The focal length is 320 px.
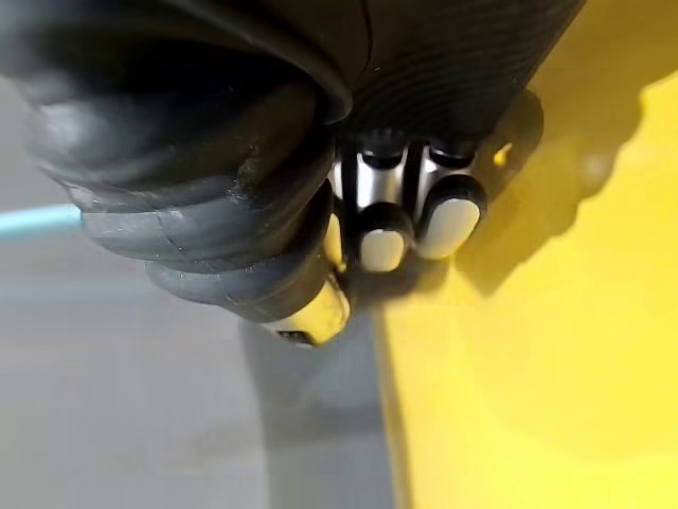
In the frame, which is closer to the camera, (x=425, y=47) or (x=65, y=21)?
(x=65, y=21)

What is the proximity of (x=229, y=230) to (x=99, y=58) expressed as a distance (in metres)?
0.031

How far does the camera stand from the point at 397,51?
70mm

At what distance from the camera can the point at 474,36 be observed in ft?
0.225

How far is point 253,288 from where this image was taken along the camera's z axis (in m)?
0.074

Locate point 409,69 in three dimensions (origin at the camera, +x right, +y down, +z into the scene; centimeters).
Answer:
(1.9, -4.6, 7.5)

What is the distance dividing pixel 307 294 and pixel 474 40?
2.89 inches

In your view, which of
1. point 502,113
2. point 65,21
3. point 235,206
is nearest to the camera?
point 65,21

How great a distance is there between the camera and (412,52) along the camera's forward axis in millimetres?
70

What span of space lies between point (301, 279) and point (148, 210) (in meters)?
0.039

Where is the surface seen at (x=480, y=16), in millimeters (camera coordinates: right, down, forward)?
(31, -52, 65)

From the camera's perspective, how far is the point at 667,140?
0.468ft

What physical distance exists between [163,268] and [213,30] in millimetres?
51

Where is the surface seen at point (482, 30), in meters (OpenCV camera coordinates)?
(0.032, -0.050, 0.068)

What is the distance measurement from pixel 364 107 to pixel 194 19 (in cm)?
5.5

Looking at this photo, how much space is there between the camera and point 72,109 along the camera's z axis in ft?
0.153

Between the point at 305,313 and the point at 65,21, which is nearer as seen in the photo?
the point at 65,21

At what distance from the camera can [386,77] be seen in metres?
0.077

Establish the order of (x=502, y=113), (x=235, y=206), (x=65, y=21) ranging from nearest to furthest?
(x=65, y=21) → (x=235, y=206) → (x=502, y=113)

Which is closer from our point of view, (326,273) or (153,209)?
(153,209)

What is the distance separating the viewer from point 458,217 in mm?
109

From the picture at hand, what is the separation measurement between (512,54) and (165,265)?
0.096m

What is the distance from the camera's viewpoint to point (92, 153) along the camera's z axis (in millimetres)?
49
